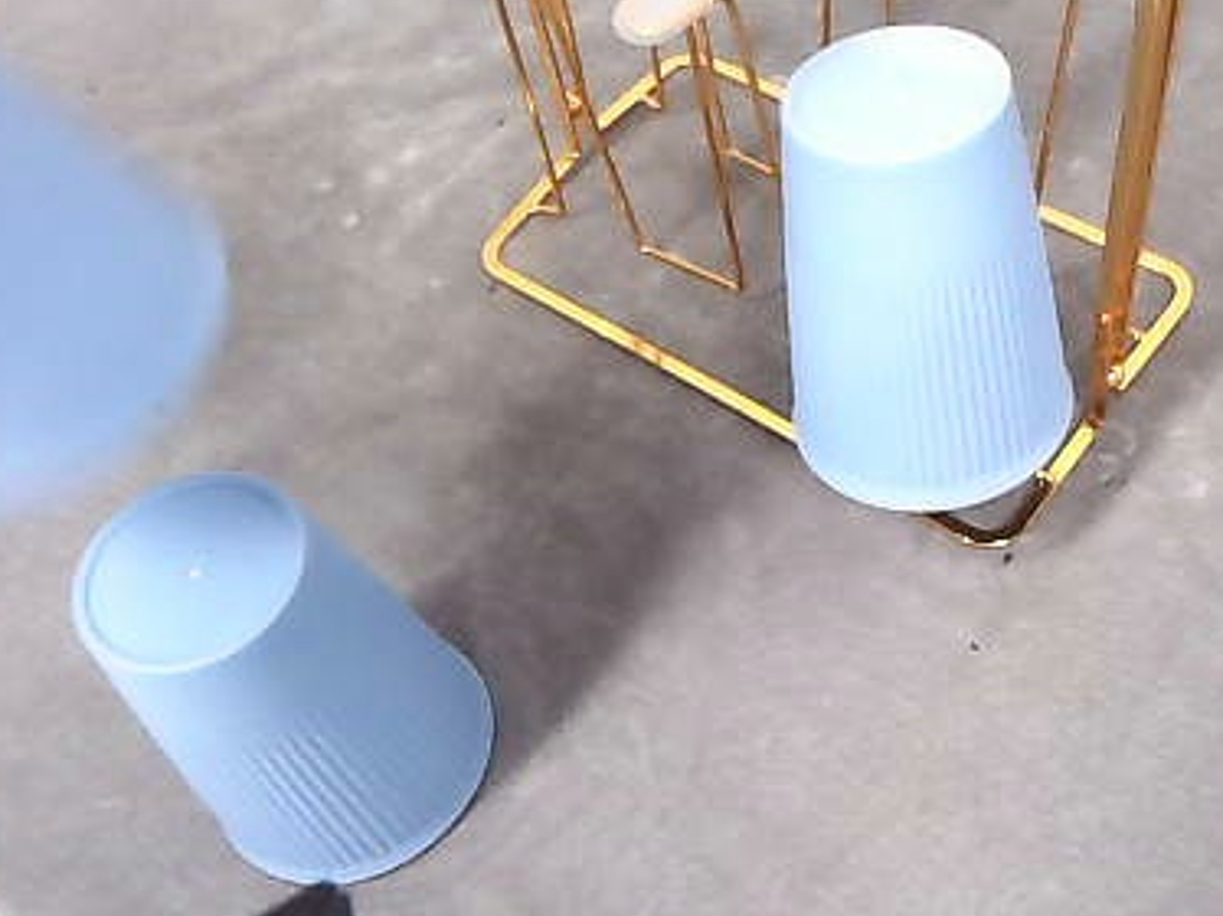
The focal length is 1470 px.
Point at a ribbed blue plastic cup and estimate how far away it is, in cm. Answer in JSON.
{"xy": [315, 714], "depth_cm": 36.6}
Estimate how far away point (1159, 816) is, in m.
0.408
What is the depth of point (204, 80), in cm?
60.4
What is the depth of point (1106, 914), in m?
0.396
